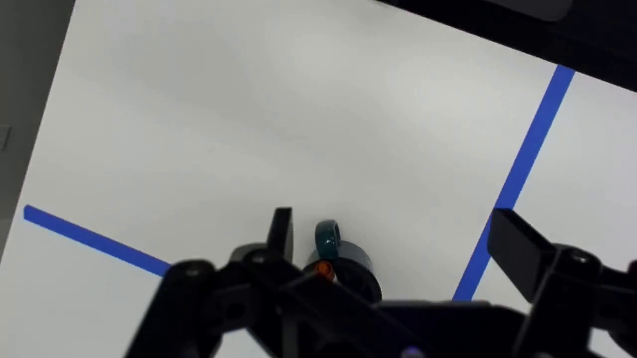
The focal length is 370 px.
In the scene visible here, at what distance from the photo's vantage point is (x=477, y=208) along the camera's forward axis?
484mm

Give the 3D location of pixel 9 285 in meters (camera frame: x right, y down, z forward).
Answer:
(-0.474, 0.160, 0.558)

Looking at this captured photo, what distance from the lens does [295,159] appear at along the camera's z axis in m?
0.50

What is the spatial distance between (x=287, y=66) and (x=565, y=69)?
0.35m

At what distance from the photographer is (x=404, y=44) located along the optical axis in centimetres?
47.3

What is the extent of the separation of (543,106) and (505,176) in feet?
0.33

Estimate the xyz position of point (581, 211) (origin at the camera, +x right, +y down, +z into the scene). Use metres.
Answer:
(0.336, 0.040, 0.471)

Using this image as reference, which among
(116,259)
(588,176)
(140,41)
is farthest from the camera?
(116,259)

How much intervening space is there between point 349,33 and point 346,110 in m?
0.10

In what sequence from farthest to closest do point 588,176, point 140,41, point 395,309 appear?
point 140,41
point 588,176
point 395,309

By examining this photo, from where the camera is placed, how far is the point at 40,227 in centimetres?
54.4

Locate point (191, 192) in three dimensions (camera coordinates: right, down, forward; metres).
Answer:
(-0.183, 0.017, 0.518)

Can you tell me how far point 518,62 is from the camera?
463 millimetres

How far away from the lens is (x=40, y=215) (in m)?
0.54

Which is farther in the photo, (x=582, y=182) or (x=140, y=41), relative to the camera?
(x=140, y=41)

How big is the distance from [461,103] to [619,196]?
9.15 inches

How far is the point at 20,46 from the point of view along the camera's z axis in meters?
1.01

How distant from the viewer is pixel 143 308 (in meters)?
0.54

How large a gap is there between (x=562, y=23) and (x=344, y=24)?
0.883ft

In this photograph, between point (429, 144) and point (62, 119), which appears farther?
point (62, 119)

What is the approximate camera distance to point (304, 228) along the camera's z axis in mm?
508

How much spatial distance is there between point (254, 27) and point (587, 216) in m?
0.50

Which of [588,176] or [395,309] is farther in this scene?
[588,176]
